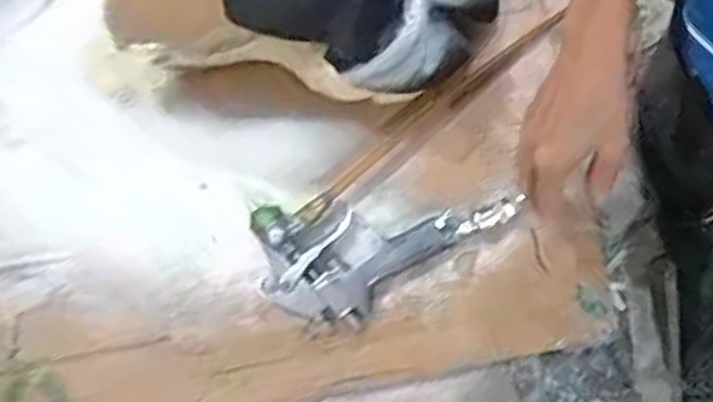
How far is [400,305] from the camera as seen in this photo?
0.68m

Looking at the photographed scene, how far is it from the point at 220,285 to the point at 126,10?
24.5 cm

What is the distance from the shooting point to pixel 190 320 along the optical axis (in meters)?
0.72

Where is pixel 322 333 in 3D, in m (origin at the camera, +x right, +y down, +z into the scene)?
(-0.024, 0.115, 0.692)

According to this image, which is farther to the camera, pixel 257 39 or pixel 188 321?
pixel 188 321

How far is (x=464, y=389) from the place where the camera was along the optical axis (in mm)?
671

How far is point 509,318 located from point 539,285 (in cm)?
3.9

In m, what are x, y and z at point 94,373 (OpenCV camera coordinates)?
(-0.214, 0.148, 0.732)

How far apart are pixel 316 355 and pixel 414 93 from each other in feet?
0.80

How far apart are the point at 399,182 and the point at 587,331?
0.21 meters

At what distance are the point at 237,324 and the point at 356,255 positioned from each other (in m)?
0.12

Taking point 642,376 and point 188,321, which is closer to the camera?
point 642,376

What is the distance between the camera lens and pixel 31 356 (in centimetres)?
74.2

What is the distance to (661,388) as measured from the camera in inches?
26.27

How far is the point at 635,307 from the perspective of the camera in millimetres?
675

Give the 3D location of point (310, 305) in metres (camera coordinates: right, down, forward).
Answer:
(-0.033, 0.089, 0.682)

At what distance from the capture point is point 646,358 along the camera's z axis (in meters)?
0.66

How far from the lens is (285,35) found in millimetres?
620

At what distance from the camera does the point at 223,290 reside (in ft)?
2.37

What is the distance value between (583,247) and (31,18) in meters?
0.58
